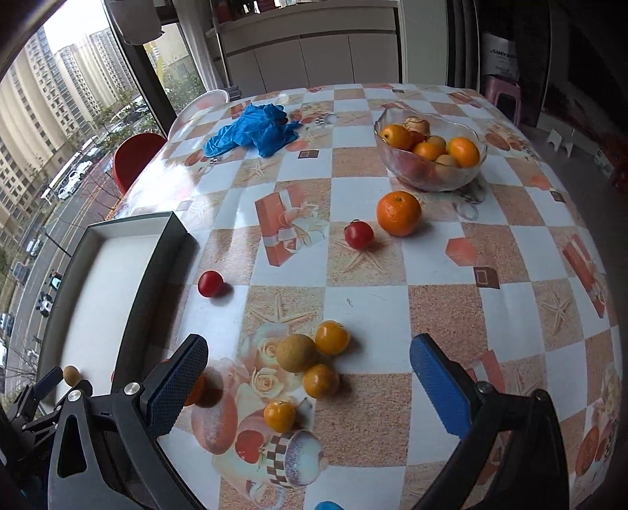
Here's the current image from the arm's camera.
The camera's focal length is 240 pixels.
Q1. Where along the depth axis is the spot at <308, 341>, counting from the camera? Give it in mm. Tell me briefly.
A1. Somewhere near 145 mm.

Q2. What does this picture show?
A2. Two robot grippers reach over a table with a checked cloth that holds small fruits, a glass bowl, a blue cloth-like item and a shallow tray, beside a window overlooking a city street.

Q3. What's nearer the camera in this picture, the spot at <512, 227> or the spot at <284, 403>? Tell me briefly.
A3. Should be the spot at <284, 403>.

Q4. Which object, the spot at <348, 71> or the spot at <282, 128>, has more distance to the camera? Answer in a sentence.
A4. The spot at <348, 71> is further away.

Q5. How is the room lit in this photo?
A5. Daylight from a window

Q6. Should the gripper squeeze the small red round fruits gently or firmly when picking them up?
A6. Gently

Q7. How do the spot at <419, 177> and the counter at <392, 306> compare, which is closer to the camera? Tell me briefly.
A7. The counter at <392, 306>, by the look of it.

